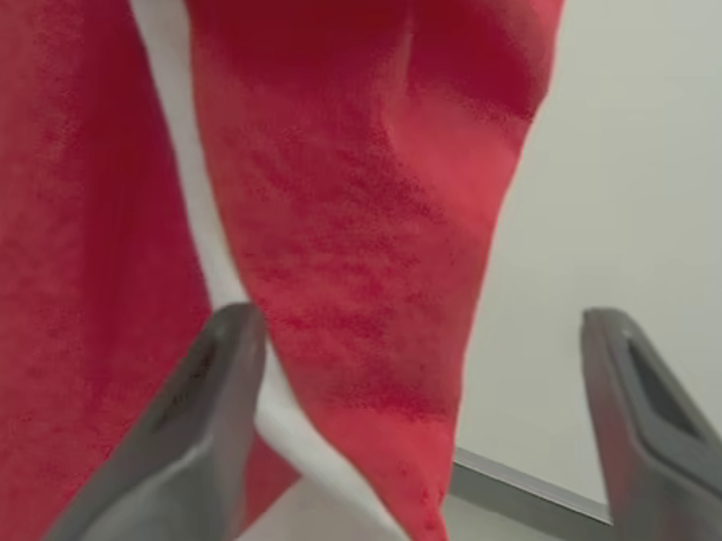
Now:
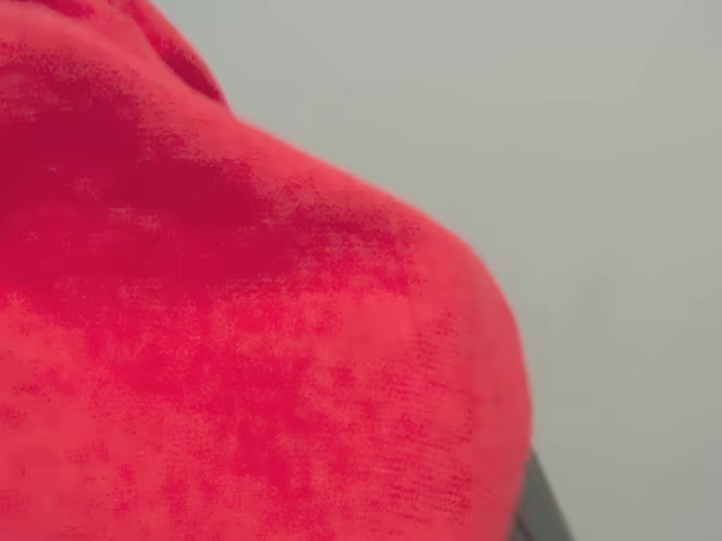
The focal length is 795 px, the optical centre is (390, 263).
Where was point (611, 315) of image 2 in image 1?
[588, 145]
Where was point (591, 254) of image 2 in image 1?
[565, 85]
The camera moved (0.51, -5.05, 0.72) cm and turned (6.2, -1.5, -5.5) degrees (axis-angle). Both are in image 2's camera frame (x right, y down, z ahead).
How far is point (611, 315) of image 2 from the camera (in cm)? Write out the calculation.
Same point in image 1: (588, 145)
Lens distortion: small
Corrected for the turn = (588, 145) rotated by (-6.2, 1.5, 5.5) degrees = (615, 252)
Shift in y = 252 - 315 = -63 px
Pixels from centre = 252 - 263 = -11 px
Depth = (focal length × move down - pixels from centre × move ahead) / shift = (795 × (-5.05) - (-11) × 0.72) / (-63) = (-4014.75 - (-7.92)) / (-63) = -4006.83 / (-63) = 63.6 cm
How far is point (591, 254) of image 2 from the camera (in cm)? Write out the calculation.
Same point in image 1: (565, 85)
Lens distortion: small
Corrected for the turn = (565, 85) rotated by (-6.2, 1.5, 5.5) degrees = (596, 191)
Shift in y = 191 - 254 = -63 px
Pixels from centre = 191 - 263 = -72 px
Depth = (focal length × move down - pixels from centre × move ahead) / shift = (795 × (-5.05) - (-72) × 0.72) / (-63) = (-4014.75 - (-51.84)) / (-63) = -3962.91 / (-63) = 62.9 cm
